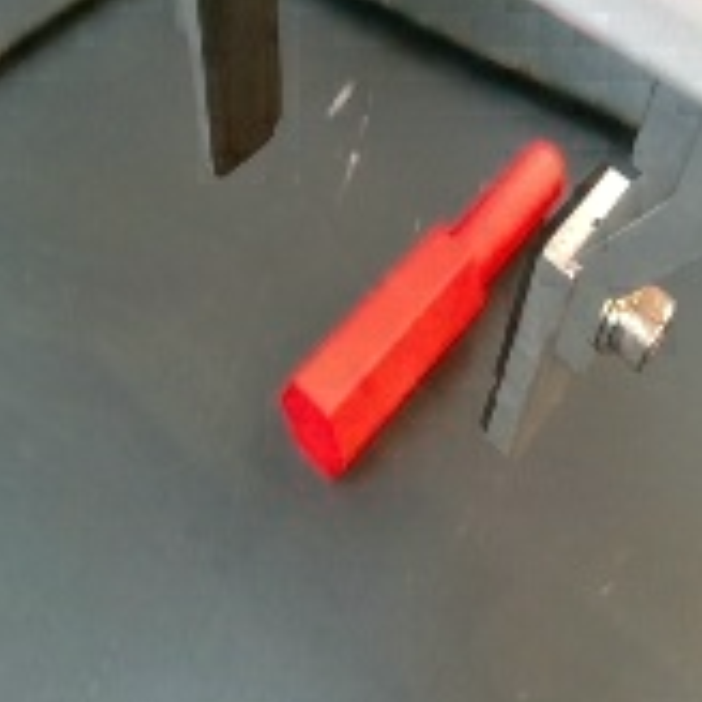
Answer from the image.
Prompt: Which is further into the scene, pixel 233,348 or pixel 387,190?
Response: Pixel 387,190

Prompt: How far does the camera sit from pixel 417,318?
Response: 166 mm

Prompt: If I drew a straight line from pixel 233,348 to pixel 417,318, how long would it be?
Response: 54 mm

